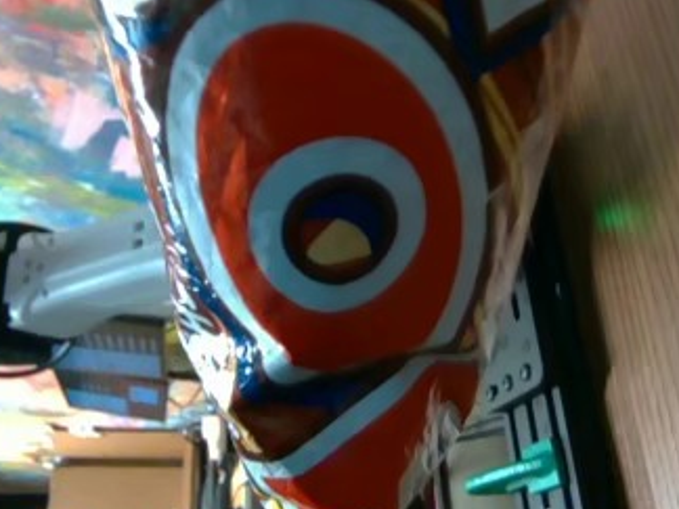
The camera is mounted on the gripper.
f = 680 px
Question: is point [68, 476] nearer to camera compared to point [665, 325]
Yes or no?
Answer: no

Question: Looking at this photo, what's the depth of point [36, 482]?
Answer: 3.732 m

Question: Check whether the distance from the camera to point [7, 474] is below 7.2 m. Yes or no?
Answer: yes

